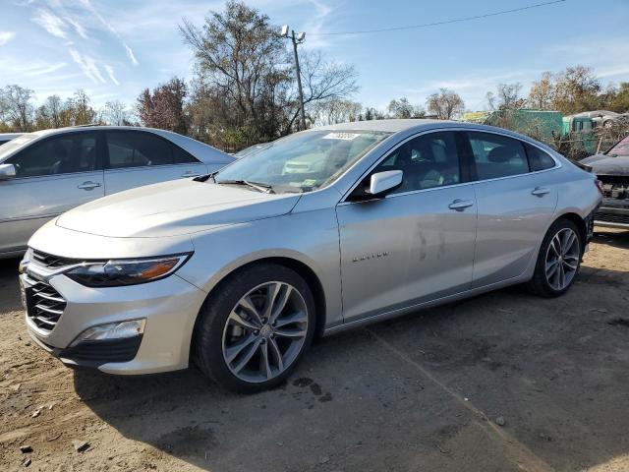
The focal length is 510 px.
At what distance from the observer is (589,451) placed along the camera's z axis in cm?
253

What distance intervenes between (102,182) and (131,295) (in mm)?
3681

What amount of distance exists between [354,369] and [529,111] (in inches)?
768

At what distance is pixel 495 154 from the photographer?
4.27 m

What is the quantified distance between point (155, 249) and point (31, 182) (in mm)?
3644

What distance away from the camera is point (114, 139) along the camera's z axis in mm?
6039

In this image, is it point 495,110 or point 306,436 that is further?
point 495,110

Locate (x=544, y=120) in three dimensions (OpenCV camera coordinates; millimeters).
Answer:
(9026, -4523, 20109)

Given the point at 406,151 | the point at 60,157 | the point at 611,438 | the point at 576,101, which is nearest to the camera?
the point at 611,438

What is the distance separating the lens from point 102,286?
259 cm

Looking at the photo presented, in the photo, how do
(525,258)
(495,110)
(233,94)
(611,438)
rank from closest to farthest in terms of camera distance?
(611,438) < (525,258) < (495,110) < (233,94)

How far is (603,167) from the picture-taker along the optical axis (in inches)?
273

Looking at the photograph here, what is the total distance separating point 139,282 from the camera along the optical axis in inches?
102

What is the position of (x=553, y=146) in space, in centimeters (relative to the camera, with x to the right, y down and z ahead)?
(776, -292, 1666)

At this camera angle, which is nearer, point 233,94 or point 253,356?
point 253,356

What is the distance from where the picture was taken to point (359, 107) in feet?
160

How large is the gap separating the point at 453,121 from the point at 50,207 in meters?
4.23

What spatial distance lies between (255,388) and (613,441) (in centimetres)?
191

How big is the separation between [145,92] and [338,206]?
1989 inches

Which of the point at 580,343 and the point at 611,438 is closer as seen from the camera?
the point at 611,438

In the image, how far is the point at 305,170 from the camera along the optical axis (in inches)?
142

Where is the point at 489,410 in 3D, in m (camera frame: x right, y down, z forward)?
(0.98, 0.98, 2.88)

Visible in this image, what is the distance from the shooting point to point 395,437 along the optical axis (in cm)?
263
